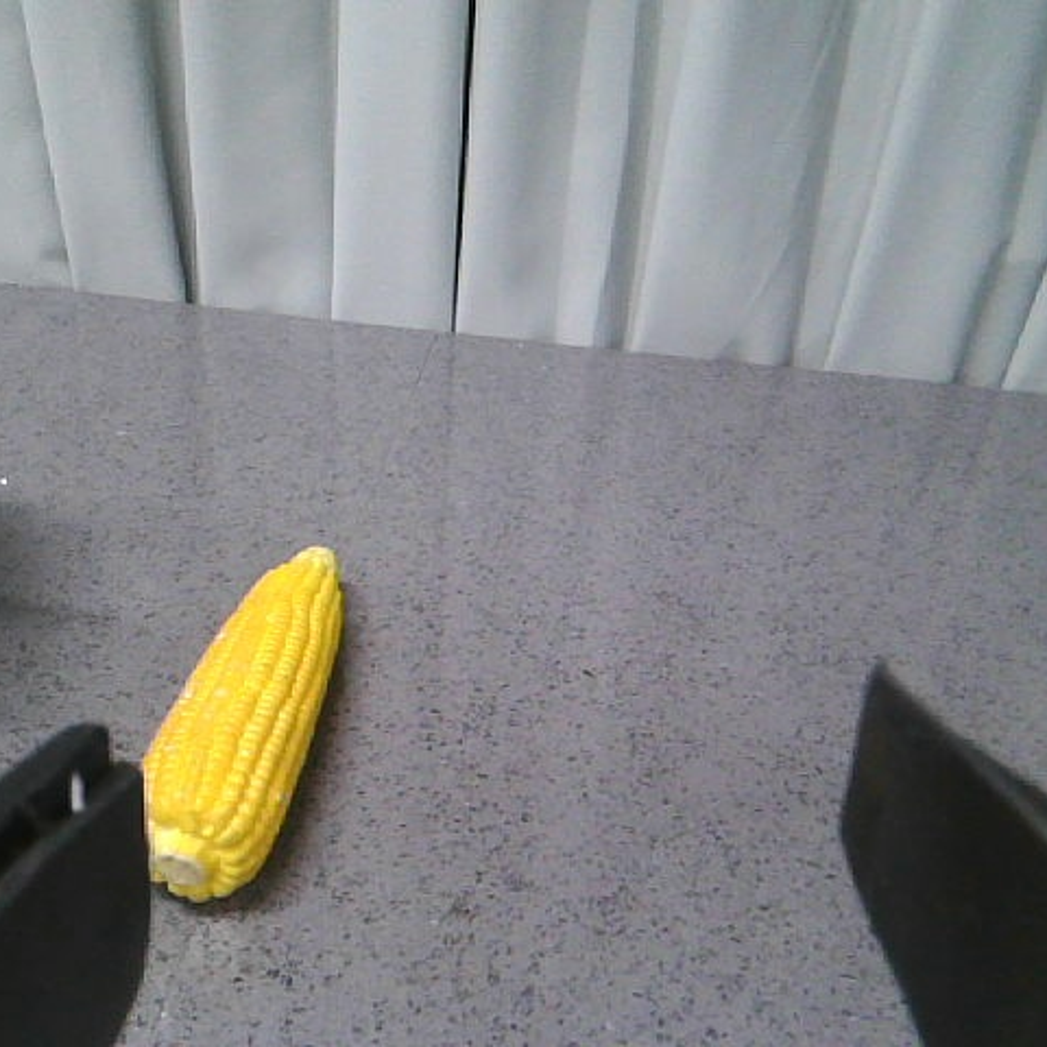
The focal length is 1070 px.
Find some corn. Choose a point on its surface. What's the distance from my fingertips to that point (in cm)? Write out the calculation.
Where the fingertips would meet: at (496, 793), depth: about 11.7 cm
Corn: at (221, 768), depth: about 35.0 cm
Forward = object depth - fingertip depth = 35.0 - 11.7 = 23.3 cm
Right of the fingertips: about -8.3 cm
Down from the fingertips: about 5.6 cm
Distance = sqrt(forward^2 + right^2 + down^2) = sqrt(23.3^2 + (-8.3)^2 + 5.6^2) = 25.4 cm
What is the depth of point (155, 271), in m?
0.790
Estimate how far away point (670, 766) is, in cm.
42.6
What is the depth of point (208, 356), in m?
0.722
